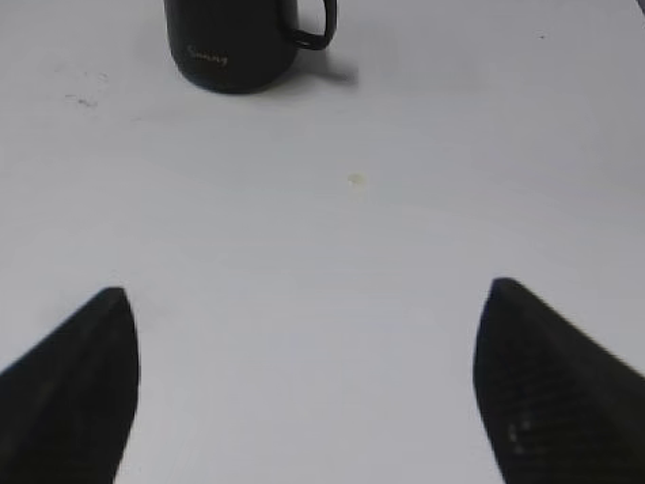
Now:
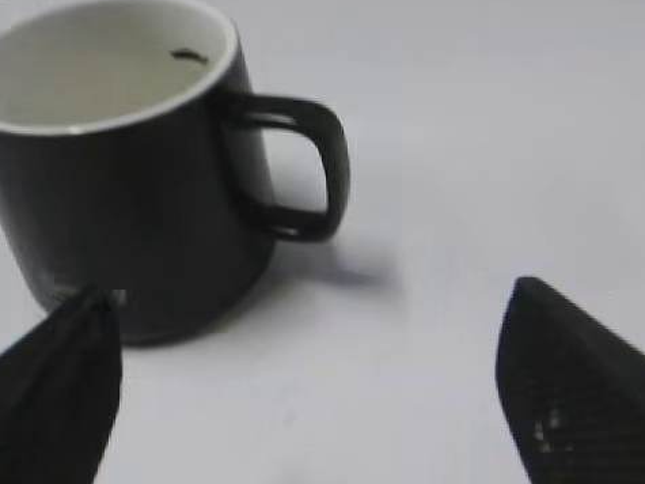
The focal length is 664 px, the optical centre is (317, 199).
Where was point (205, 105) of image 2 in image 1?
out of view
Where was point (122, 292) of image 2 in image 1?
[225, 59]
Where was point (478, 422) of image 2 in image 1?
[382, 140]
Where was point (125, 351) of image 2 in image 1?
[216, 94]
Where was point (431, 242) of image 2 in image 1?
[379, 64]
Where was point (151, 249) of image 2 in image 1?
[239, 39]
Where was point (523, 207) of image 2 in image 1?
[434, 52]
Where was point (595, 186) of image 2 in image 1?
[477, 47]
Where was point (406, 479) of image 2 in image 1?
[344, 156]
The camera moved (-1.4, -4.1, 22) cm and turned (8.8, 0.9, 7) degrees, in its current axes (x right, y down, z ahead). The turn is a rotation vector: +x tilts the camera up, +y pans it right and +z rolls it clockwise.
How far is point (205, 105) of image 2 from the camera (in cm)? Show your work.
Match in image 1: out of view, so can't triangulate
Depth ≈ 17.7 cm
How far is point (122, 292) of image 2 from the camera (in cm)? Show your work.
Match in image 1: (225, 59)
Lens distortion: small
Corrected for the turn = (225, 59) rotated by (-8.8, -0.9, -7) degrees = (206, 175)
Shift in y = 175 - 292 = -117 px
Pixels from centre = 175 - 199 = -24 px
Depth = (focal length * move down - pixels from centre * move ahead) / shift = (664 * (-4.1) - (-24) * 22) / (-117) = (-2722.4 - (-528)) / (-117) = -2194.4 / (-117) = 18.8 cm
